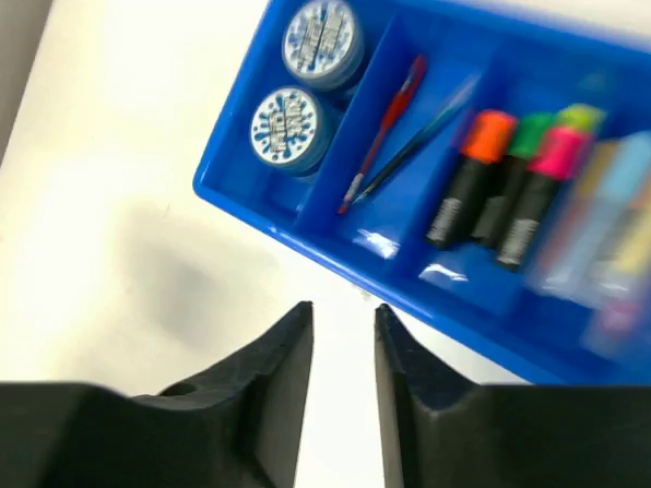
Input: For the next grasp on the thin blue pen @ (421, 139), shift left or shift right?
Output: right
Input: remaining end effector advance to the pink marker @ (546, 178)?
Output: about 15.0 centimeters
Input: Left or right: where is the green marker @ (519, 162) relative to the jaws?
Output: right
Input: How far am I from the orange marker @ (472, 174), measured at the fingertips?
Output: about 20.2 centimeters
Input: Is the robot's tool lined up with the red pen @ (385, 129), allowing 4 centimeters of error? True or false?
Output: false
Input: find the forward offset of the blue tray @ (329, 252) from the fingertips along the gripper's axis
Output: about 11.5 centimeters
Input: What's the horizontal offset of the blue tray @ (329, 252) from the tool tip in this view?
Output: 1.6 centimeters left
